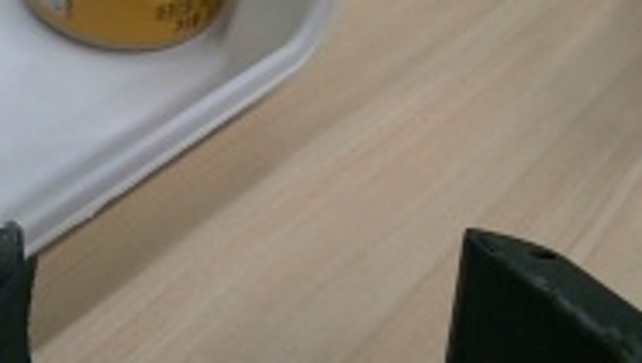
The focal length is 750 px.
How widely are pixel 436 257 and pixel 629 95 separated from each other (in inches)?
3.66

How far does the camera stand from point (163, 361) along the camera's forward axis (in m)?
0.158

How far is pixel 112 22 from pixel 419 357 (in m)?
0.114

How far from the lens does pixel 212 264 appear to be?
17.6 cm

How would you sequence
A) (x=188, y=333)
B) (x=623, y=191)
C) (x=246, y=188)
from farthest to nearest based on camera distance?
(x=623, y=191) → (x=246, y=188) → (x=188, y=333)

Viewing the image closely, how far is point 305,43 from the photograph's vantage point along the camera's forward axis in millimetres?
184

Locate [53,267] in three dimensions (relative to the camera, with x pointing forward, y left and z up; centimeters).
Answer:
(16.3, 6.1, -2.0)

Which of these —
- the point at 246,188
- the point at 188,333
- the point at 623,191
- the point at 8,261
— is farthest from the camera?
the point at 623,191

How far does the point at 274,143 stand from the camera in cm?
20.1

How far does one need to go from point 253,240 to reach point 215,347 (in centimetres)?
3.0

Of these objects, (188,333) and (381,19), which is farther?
(381,19)

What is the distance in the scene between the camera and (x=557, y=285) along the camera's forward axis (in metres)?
0.090

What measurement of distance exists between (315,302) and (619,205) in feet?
0.306

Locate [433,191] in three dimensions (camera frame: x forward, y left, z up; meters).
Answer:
(0.206, -0.028, -0.003)

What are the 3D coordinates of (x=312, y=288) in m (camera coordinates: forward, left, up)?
(0.179, 0.003, -0.025)

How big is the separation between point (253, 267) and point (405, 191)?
48mm

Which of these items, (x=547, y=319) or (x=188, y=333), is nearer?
(x=547, y=319)

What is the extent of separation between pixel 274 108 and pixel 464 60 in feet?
0.209

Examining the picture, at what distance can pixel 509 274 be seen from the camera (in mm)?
95

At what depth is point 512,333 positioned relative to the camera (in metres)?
0.093

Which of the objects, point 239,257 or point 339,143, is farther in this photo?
point 339,143

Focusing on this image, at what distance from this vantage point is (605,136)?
0.234 m

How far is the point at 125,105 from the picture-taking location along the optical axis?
0.636ft
